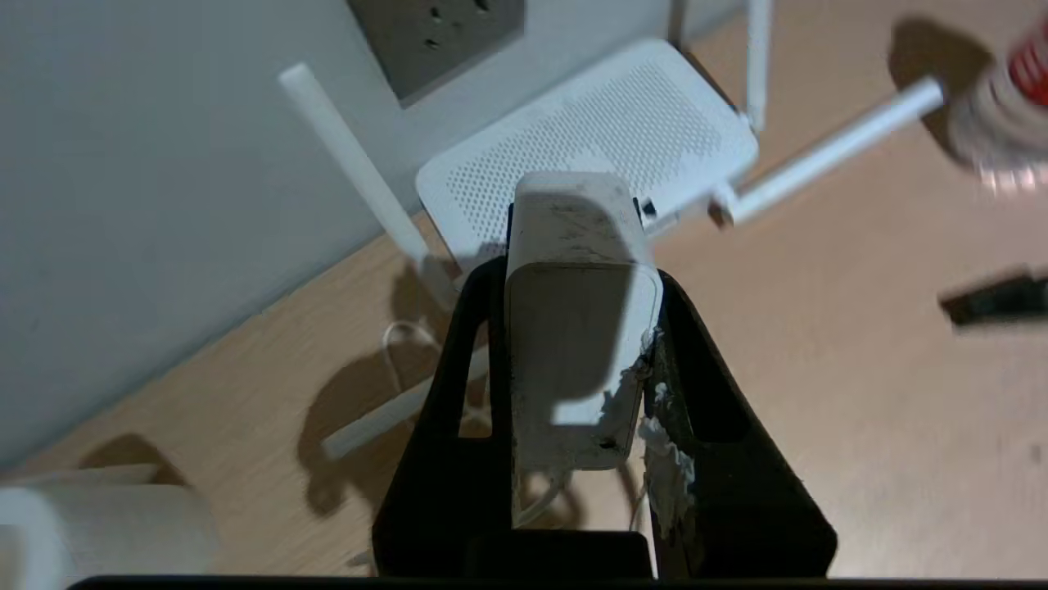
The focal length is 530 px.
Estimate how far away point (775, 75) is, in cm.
38.3
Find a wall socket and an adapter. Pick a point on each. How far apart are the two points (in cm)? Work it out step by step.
Wall socket: pixel (438, 34), depth ≈ 26.4 cm
Adapter: pixel (577, 311), depth ≈ 10.1 cm
Offset in the image plane ≈ 14.5 cm
Depth offset = 26.4 - 10.1 = 16.3 cm
Total distance = sqrt(offset in the image plane^2 + depth offset^2) = sqrt(14.5^2 + 16.3^2) = 21.8 cm
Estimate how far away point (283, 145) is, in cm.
27.4
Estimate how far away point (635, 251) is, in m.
0.102
